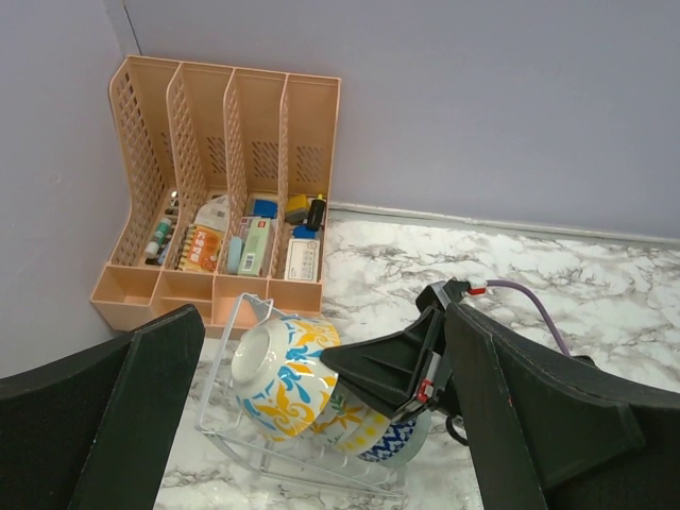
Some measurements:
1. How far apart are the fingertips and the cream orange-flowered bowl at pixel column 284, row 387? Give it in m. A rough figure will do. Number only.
0.22
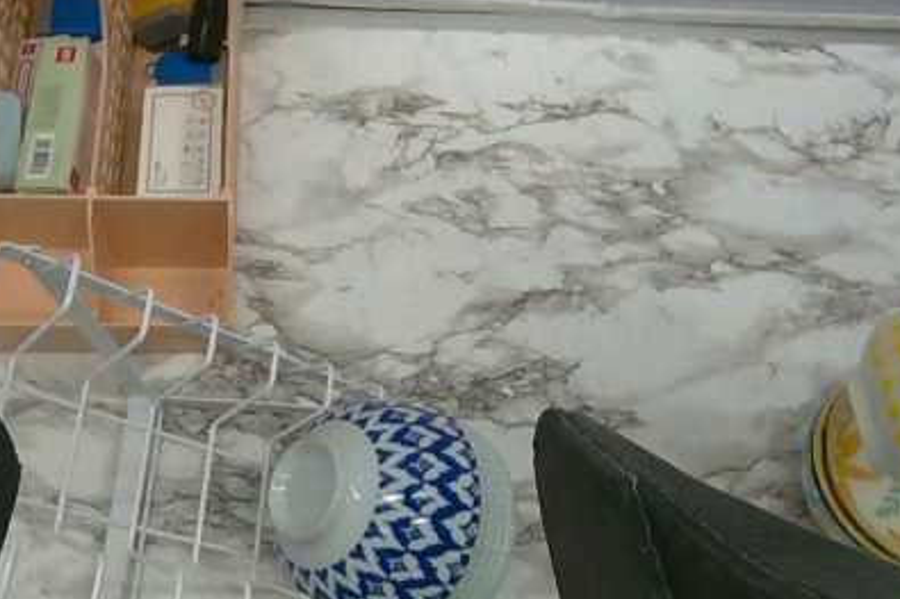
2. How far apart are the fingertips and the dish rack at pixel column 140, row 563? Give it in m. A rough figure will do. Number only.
0.41
